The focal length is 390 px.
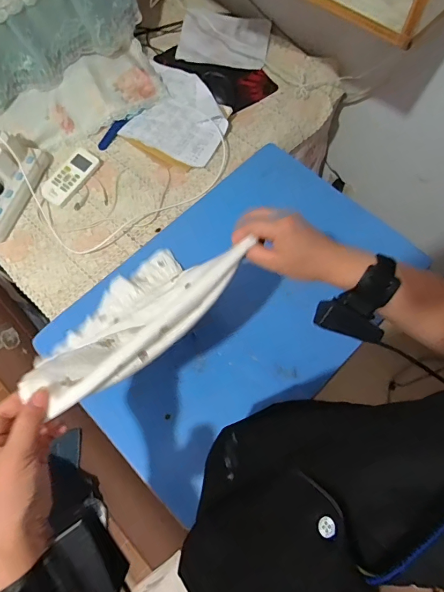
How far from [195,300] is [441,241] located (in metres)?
0.943

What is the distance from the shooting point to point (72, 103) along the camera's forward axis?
2.805 ft

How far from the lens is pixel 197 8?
1.022 meters

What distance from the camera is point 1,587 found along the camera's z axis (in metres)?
0.287

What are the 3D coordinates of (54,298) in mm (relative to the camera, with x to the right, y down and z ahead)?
(-307, 4, 721)

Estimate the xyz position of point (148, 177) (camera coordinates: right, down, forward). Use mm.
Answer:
(-153, -246, 816)

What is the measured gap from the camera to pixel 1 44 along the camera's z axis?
76.0 cm

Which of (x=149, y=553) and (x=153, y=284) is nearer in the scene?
(x=153, y=284)

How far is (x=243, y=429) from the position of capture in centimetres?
41.3

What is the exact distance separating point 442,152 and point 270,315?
61.0cm

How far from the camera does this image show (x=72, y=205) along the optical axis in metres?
0.790

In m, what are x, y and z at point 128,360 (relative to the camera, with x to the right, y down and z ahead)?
(-0.086, 0.060, 0.363)

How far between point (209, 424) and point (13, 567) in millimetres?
358

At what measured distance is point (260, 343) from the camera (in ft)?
2.139

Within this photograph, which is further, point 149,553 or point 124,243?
point 149,553

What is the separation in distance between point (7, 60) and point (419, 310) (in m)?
0.888

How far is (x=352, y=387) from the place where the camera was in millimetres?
1006

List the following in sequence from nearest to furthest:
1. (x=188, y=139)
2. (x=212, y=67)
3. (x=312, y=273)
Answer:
1. (x=312, y=273)
2. (x=188, y=139)
3. (x=212, y=67)

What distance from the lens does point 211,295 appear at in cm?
40.9

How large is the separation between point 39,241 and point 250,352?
463 mm

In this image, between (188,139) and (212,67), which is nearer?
(188,139)

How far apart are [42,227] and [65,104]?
29.0 centimetres

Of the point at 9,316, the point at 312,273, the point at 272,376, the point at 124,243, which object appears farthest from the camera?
the point at 9,316
